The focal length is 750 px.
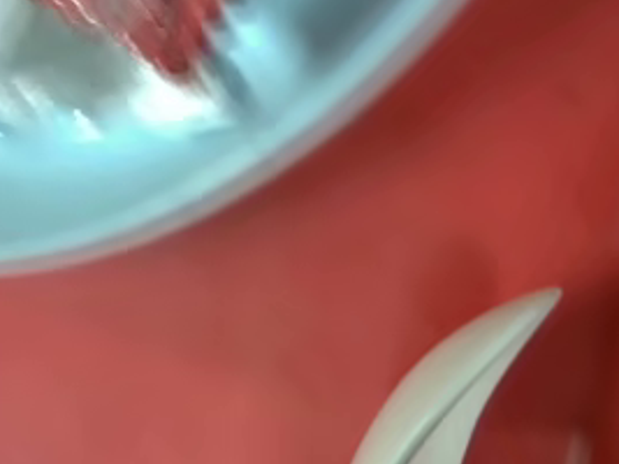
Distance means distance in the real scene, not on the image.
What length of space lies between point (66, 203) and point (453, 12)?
0.182 feet

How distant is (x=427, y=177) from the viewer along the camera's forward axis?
0.321 feet

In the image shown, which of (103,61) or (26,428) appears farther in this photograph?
(26,428)

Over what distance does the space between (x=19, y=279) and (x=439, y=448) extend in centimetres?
7.1

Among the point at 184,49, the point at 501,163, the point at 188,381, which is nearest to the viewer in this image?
the point at 184,49

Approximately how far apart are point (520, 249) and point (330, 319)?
1.13 inches

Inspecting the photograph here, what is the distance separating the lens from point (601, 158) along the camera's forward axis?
0.091 m

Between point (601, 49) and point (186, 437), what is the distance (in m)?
0.084

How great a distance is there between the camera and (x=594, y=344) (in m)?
0.097

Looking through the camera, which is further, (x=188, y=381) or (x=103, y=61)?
(x=188, y=381)

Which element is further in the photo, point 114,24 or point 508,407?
point 508,407

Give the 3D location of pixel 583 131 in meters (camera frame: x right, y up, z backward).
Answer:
(0.034, 0.012, -0.091)

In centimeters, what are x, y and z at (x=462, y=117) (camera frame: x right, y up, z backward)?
(2.0, 1.5, -9.5)

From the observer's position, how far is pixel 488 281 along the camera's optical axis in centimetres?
9.9

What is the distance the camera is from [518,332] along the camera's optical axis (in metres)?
0.096

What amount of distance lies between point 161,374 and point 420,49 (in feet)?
0.209

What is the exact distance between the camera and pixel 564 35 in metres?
0.088

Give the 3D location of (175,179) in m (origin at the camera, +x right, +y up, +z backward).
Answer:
(-0.016, 0.006, -0.094)

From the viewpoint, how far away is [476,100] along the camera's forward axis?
0.307ft

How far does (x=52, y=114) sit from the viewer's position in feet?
0.305

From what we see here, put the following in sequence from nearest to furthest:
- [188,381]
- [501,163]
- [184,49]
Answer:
[184,49]
[501,163]
[188,381]

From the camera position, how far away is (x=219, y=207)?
108 millimetres
